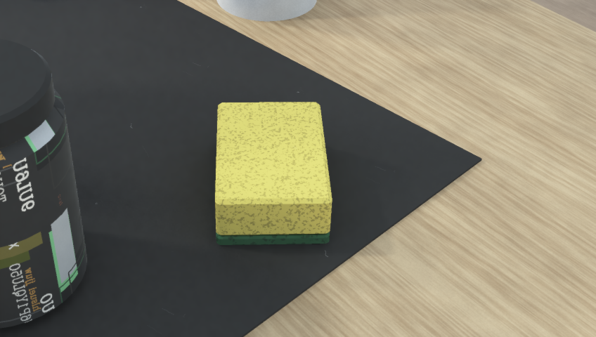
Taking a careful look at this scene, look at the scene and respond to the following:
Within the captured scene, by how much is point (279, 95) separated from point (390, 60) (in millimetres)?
89

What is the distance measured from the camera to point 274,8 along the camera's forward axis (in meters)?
0.657

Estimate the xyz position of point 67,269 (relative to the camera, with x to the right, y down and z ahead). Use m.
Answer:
(-0.106, 0.047, 0.424)

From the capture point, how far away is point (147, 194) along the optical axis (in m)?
0.502

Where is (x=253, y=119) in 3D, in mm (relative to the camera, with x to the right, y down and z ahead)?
(-25, -27, 510)

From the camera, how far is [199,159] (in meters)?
0.529

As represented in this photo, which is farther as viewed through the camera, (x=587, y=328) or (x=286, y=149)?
(x=286, y=149)

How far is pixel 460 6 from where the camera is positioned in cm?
69.0

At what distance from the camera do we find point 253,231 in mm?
466

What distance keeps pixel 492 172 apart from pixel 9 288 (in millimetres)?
275

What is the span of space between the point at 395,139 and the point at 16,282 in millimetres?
243

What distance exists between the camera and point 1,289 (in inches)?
15.82

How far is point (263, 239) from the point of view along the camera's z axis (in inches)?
18.49

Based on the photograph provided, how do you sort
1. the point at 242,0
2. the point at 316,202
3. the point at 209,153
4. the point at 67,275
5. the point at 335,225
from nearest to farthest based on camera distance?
the point at 67,275 → the point at 316,202 → the point at 335,225 → the point at 209,153 → the point at 242,0

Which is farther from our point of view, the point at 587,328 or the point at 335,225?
the point at 335,225

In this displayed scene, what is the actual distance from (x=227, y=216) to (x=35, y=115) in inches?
4.75

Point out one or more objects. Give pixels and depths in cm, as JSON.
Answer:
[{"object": "sponge", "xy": [271, 175], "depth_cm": 47.1}]

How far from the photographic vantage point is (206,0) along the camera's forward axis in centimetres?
68.6
